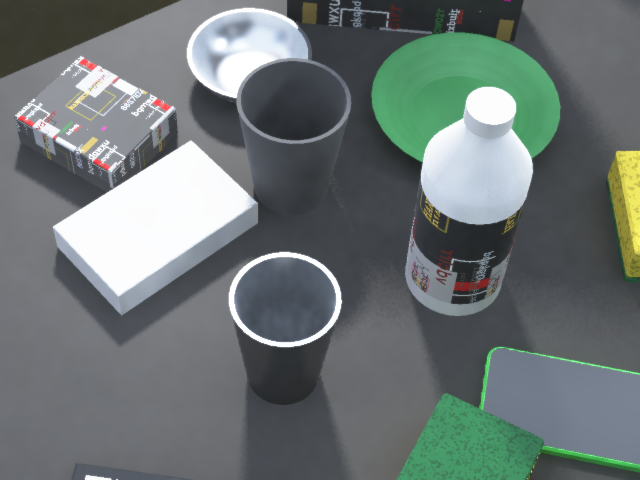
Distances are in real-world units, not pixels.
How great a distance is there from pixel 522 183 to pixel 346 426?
196mm

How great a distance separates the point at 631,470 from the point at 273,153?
1.033 feet

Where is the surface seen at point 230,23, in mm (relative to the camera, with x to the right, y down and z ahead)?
(-72, -174, 1001)

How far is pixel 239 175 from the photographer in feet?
3.077

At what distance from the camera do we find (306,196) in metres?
0.899

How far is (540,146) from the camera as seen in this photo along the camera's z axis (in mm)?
939

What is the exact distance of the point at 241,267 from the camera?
0.889 m

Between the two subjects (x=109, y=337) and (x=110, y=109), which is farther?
(x=110, y=109)

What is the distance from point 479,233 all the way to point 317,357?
129mm

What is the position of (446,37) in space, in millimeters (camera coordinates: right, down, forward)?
(102, -163, 1003)

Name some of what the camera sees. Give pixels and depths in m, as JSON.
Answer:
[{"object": "cup", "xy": [284, 314], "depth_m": 0.826}]

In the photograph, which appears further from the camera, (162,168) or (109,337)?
(162,168)

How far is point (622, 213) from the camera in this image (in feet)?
2.952

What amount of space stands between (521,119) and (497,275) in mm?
176

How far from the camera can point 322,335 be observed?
752 millimetres

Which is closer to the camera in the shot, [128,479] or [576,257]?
[128,479]

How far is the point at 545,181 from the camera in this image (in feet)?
3.103

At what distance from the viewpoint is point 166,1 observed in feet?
4.497
